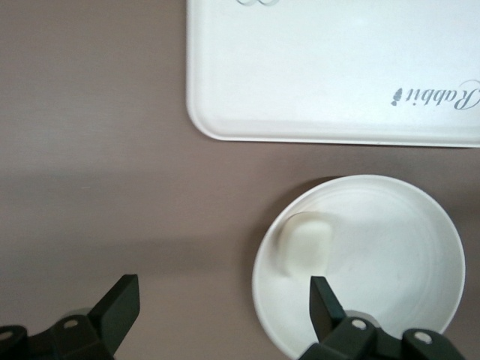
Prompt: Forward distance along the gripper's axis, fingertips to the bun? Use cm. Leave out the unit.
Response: 12.1

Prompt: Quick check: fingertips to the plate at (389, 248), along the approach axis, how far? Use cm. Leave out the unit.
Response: 12.4

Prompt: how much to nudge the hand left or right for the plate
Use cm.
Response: 15.7 to the right

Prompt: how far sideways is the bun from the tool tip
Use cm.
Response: 7.4 to the right

